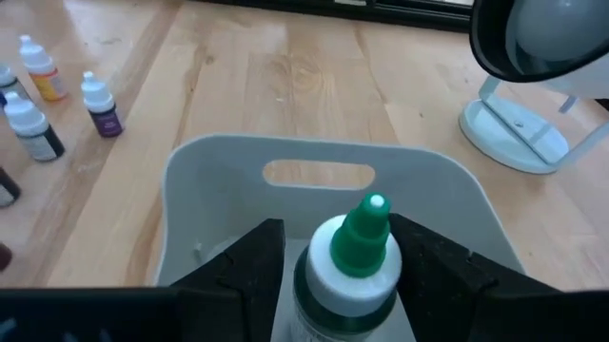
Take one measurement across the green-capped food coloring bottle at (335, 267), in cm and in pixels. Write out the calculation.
Actual span ≈ 3.0 cm
Edge pixels: (296, 265), (400, 272)
Apparent span = sqrt((400 - 296)^2 + (272 - 265)^2) = 104 px
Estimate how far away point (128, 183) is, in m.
0.210
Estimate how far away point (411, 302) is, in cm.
8.6
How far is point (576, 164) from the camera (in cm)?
29.8
